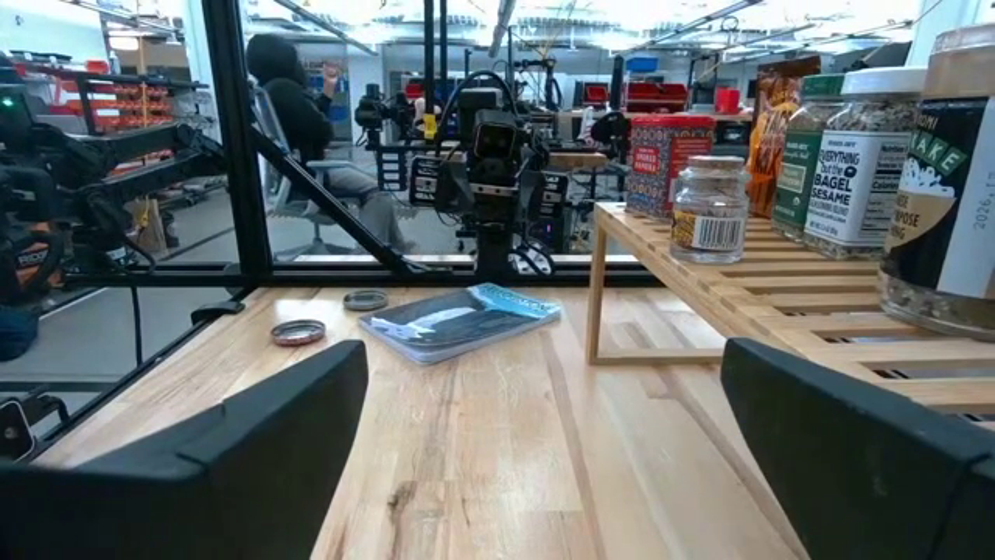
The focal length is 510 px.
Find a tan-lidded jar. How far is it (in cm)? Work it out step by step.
Location: (938, 265)
Edges: (938, 38), (938, 330)
Size in the image = 330 − 38 = 292 px
Actual size ≈ 11.2 cm
Distance = focal length × actual size ÷ size in the image = 510 × 11.2 ÷ 292 = 19.6 cm
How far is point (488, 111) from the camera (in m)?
0.59
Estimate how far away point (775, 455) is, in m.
0.09
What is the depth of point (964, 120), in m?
0.18
